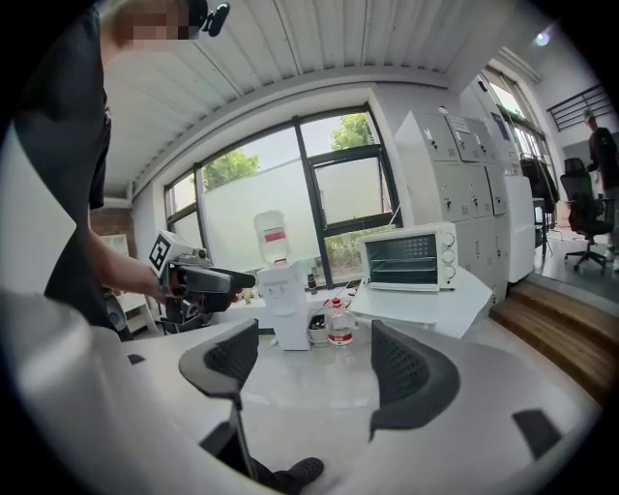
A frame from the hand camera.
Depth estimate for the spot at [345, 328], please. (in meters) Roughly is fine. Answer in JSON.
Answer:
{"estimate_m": 1.13}
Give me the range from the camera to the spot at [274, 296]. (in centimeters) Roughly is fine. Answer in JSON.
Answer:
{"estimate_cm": 122}
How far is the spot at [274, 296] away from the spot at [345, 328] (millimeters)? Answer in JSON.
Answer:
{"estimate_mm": 673}
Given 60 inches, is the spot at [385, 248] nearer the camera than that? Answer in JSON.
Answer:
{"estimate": true}
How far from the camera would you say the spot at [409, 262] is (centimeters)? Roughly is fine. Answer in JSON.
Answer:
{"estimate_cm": 59}
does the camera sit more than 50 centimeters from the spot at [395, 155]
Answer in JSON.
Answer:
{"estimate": true}
